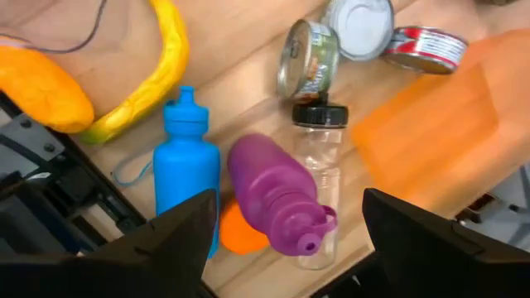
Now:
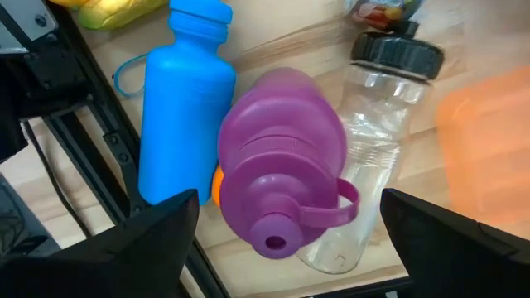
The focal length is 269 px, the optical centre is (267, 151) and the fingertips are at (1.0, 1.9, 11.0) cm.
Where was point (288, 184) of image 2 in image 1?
[302, 217]
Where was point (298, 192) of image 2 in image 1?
[307, 220]
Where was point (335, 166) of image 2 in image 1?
[313, 198]
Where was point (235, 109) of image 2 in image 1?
[244, 184]
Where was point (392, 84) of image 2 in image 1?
[324, 134]
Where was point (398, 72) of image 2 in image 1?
[326, 126]
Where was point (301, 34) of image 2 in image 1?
[253, 109]
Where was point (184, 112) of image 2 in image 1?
[191, 187]
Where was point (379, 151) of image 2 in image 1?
[328, 177]
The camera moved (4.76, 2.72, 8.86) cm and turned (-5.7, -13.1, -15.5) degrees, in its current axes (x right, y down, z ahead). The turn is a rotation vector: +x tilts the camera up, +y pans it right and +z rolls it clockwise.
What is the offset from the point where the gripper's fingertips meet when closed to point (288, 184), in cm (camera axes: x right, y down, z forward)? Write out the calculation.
In image 1: (302, 217)
Lens distortion: small
With the camera's turn undone = (302, 217) rotated by (5.7, 13.1, 15.5) degrees = (349, 208)
Shift in x = 349 - 288 = 61 px
Pixels from centre = 349 - 267 = 82 px
Depth = (focal length * move right - pixels from centre * move ahead) / shift = (269 * 4.76 - 82 * 8.86) / 61 = (1280.44 - 726.52) / 61 = 553.92 / 61 = 9.1 cm
Right of the camera = (x - centre x) * depth / focal length = (288 - 267) * 9.1 / 269 = 0.7 cm
Down from the camera = (y - centre y) * depth / focal length = (184 - 151) * 9.1 / 269 = 1.1 cm
Offset = (right, down, depth) - fingertips = (0.7, 1.1, 9.1) - (1.0, 1.9, 11.0) = (-0.3, -0.8, -1.9) cm
Between the fingers? maybe
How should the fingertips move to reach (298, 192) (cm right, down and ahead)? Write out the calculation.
In image 1: (307, 220)
Lens distortion: small
With the camera's turn undone = (307, 220) rotated by (5.7, 13.1, 15.5) degrees = (353, 212)
Shift in x = 353 - 298 = 55 px
Pixels from centre = 353 - 267 = 86 px
Depth = (focal length * move right - pixels from centre * move ahead) / shift = (269 * 4.76 - 86 * 8.86) / 55 = (1280.44 - 761.96) / 55 = 518.48 / 55 = 9.4 cm
Right of the camera = (x - centre x) * depth / focal length = (298 - 267) * 9.4 / 269 = 1.1 cm
Down from the camera = (y - centre y) * depth / focal length = (192 - 151) * 9.4 / 269 = 1.4 cm
Offset = (right, down, depth) - fingertips = (1.1, 1.4, 9.4) - (1.0, 1.9, 11.0) = (0.1, -0.5, -1.6) cm
Between the fingers? yes
